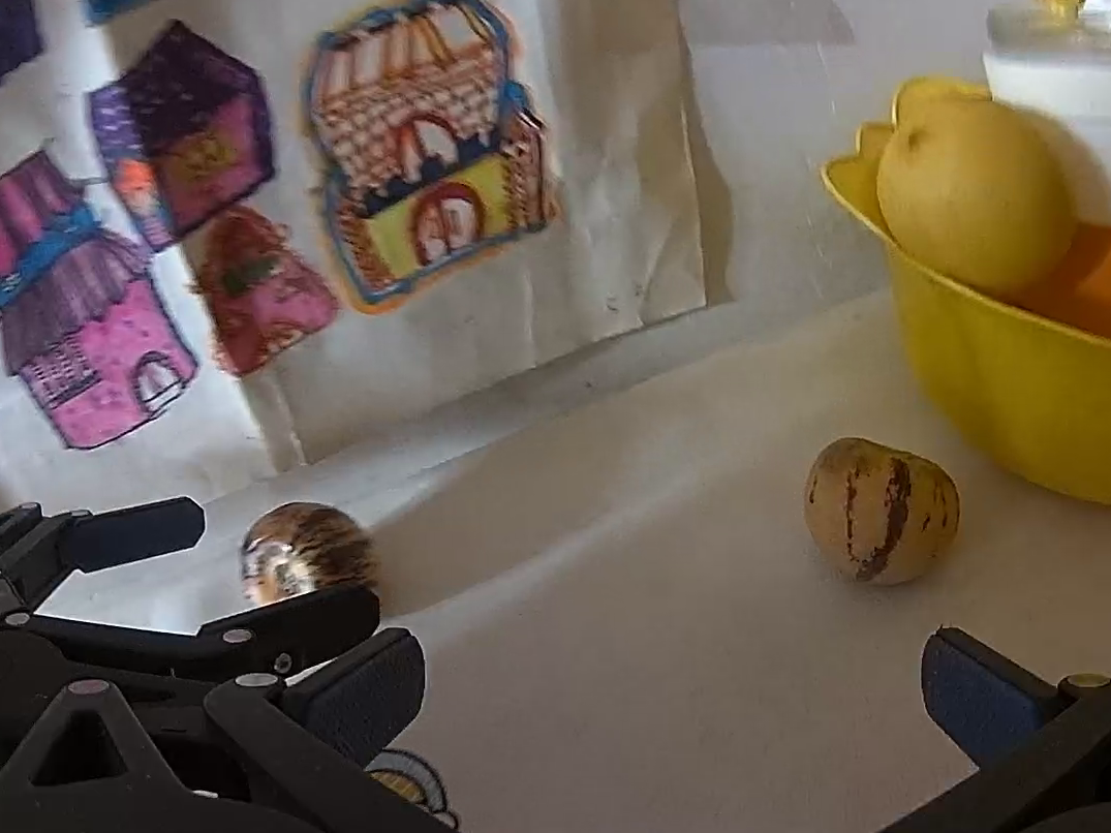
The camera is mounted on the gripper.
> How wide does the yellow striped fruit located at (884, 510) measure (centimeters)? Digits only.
4.8
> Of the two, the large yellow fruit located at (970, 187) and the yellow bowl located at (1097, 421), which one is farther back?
yellow bowl
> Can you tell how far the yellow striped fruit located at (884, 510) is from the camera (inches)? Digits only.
8.7
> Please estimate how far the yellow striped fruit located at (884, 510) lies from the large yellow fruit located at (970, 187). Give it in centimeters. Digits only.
9.5
